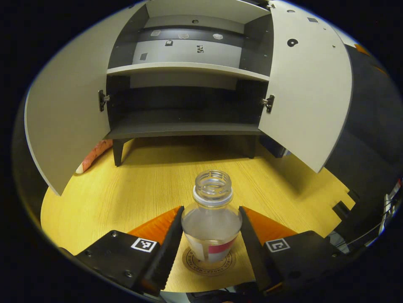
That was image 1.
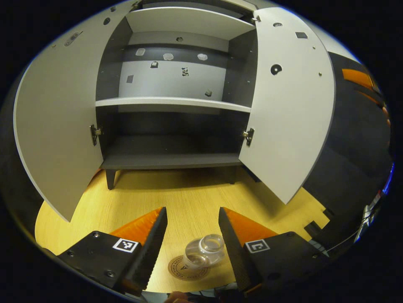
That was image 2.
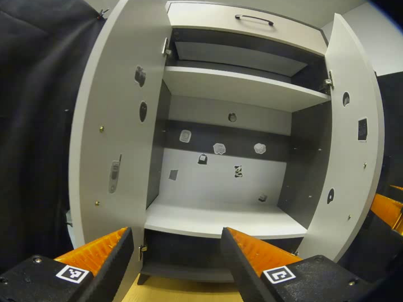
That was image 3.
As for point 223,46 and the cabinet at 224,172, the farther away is the cabinet at 224,172.
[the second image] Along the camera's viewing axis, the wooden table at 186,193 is 40.3 centimetres out.
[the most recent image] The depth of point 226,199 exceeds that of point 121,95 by 45.8 centimetres.
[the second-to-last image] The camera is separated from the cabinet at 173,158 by 38.1 centimetres.
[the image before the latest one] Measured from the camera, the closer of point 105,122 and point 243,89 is point 105,122.
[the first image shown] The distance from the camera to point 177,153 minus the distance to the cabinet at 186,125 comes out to 8.2 centimetres.
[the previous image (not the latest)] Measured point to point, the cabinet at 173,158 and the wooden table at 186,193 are 13.6 centimetres apart.
